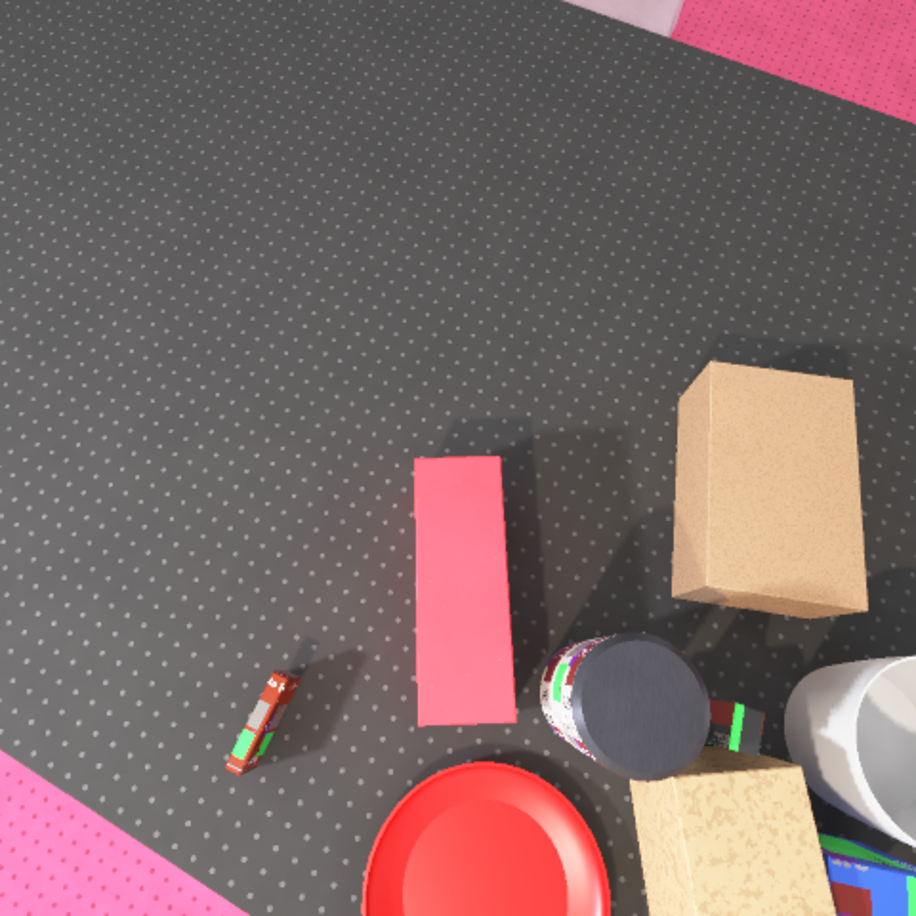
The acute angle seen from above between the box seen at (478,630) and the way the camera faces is 2 degrees.
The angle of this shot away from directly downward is 19 degrees.
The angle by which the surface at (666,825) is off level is 90 degrees.
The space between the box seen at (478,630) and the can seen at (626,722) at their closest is 21 mm.
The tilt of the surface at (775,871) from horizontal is 0 degrees.
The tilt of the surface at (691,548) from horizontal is 90 degrees.
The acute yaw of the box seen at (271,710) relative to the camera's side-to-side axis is 66 degrees.
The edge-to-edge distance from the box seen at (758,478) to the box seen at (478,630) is 118 mm.
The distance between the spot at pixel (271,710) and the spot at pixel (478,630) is 135 mm.
